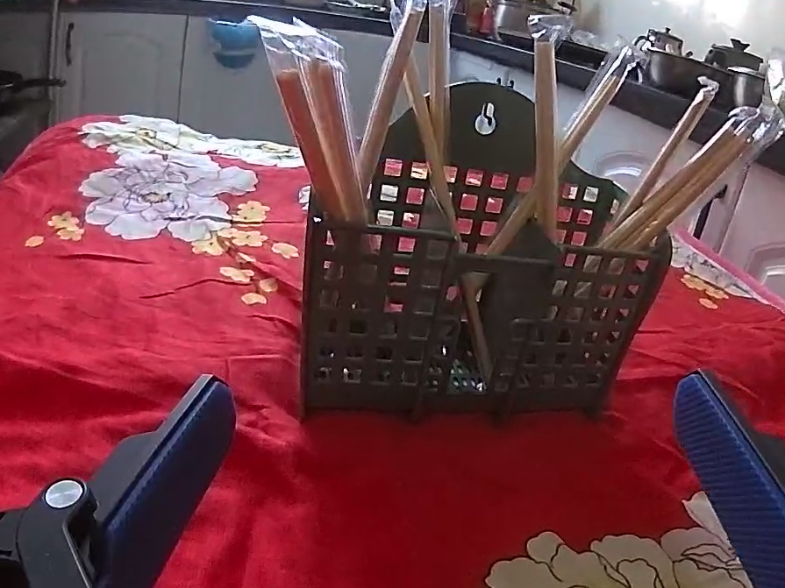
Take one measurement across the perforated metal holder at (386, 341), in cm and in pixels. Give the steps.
Real size ~ 17.5 cm
Edges: (484, 411), (490, 84)
Apparent size = sqrt((490 - 484)**2 + (411 - 84)**2) = 327 px
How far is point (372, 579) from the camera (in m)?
0.17
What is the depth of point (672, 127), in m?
0.77
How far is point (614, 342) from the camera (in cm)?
27.8
